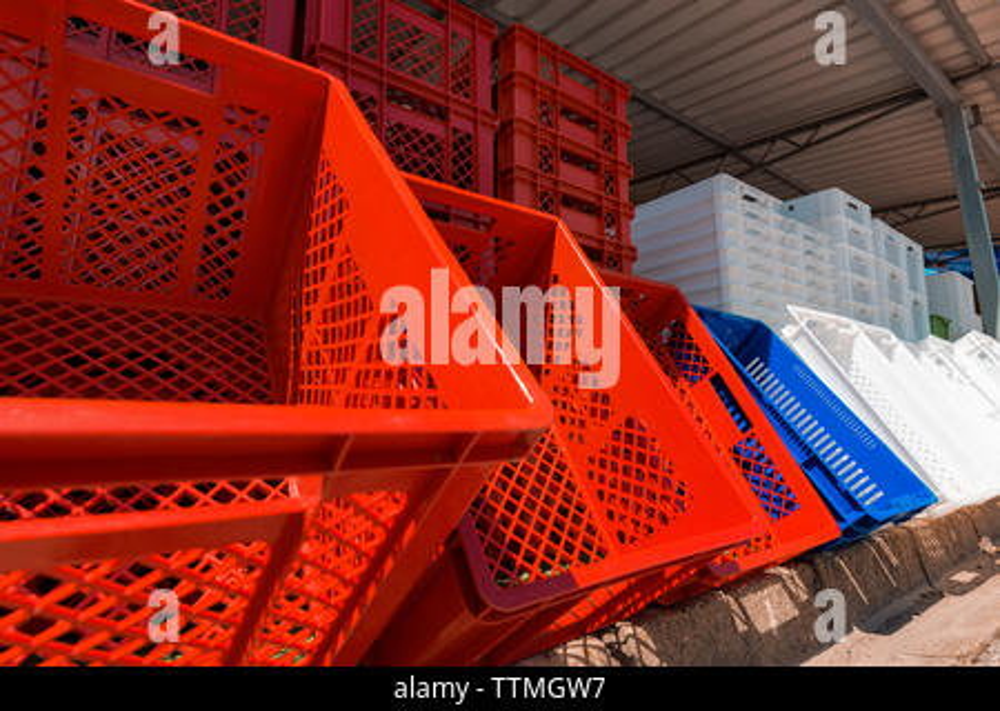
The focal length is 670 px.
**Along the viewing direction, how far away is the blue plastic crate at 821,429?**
99.0 centimeters.

